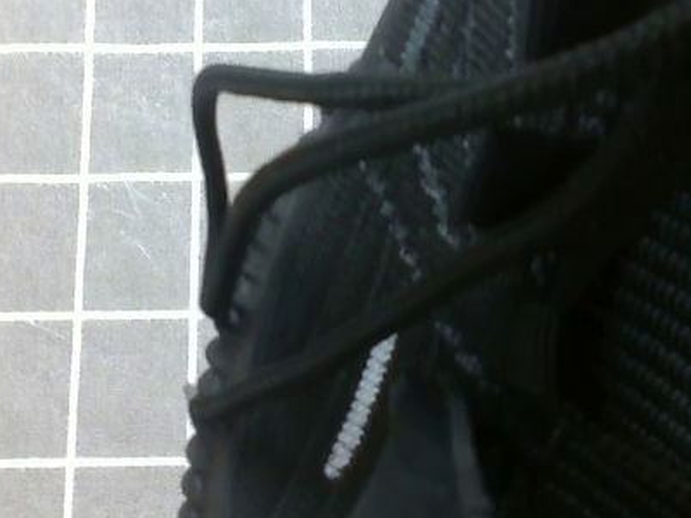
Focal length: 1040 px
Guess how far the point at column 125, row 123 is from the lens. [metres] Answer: 0.362 metres
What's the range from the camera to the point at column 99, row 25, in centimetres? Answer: 36.9 centimetres
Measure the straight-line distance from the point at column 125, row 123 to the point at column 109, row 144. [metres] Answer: 0.009 metres
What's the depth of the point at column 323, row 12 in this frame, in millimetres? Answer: 370 millimetres
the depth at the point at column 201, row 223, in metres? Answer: 0.355 metres
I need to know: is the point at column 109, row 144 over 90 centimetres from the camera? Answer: no
